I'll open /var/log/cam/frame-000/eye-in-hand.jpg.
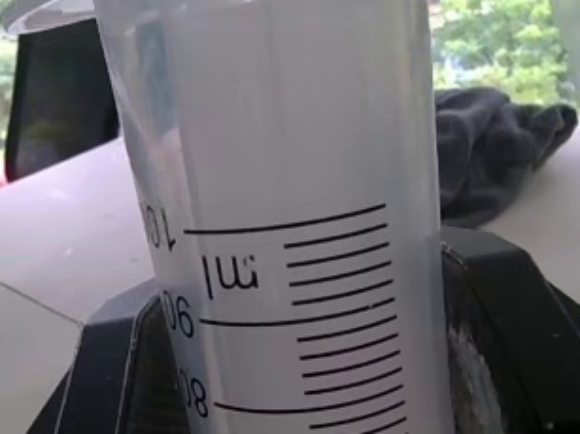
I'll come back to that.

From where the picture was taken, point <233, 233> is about eighty millimetres away.
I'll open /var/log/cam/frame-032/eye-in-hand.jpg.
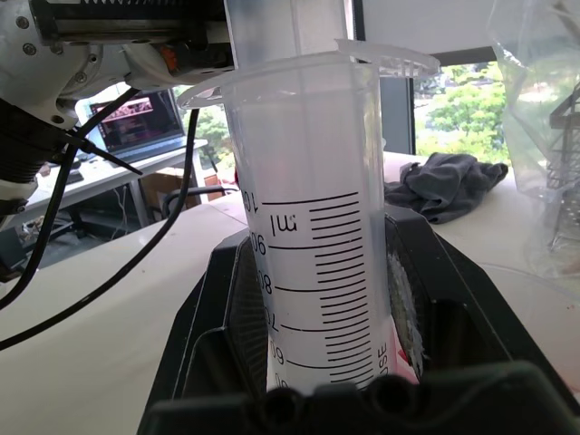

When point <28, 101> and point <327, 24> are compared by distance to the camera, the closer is point <327, 24>.
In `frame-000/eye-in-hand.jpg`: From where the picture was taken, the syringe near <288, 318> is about eighty millimetres away.
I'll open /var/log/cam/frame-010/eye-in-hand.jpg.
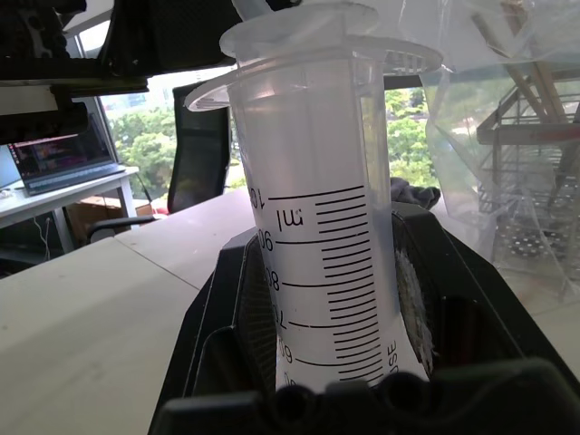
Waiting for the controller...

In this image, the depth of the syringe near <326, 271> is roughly eighty-two millimetres.
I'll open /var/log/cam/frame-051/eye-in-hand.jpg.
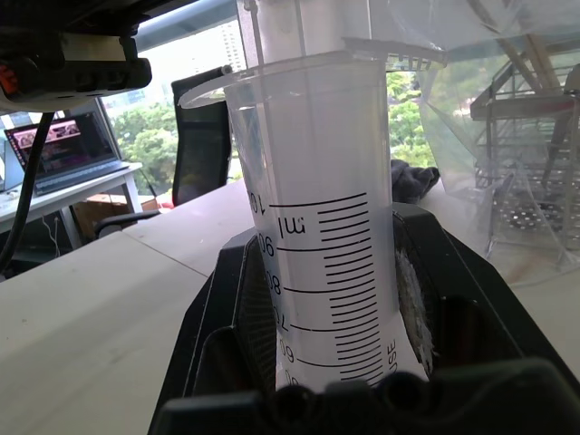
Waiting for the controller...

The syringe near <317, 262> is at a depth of eighty-one millimetres.
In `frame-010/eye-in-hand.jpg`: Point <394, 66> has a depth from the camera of eighty-two millimetres.
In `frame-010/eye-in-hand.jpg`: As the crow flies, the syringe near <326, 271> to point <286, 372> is thirty-four millimetres.
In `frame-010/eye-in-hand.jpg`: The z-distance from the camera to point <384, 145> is eighty-three millimetres.
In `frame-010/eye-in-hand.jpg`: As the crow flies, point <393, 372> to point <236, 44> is ninety millimetres.
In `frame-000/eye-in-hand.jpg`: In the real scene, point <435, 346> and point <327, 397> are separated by fifteen millimetres, point to point.
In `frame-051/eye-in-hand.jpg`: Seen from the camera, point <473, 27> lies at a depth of two hundred sixty-two millimetres.
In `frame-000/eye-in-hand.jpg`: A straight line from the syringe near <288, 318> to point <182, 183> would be nineteen millimetres long.
